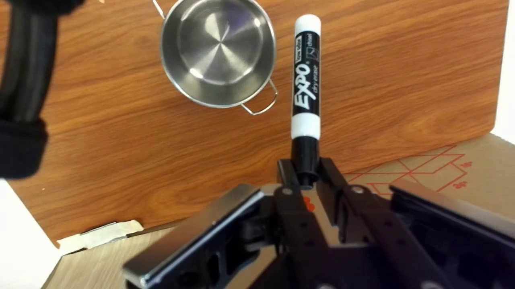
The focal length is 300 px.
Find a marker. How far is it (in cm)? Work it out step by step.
Position in the image: (308, 24)
Edges: (292, 101), (319, 102)
Span in pixels = √((319 − 292)² + (102 − 101)²) = 27 px
Actual span ≈ 1.6 cm
Distance = focal length × actual span / span in pixels = 300 × 1.6 / 27 = 17.8 cm
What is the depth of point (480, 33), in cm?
34.1
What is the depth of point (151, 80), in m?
0.322
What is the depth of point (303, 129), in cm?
16.8
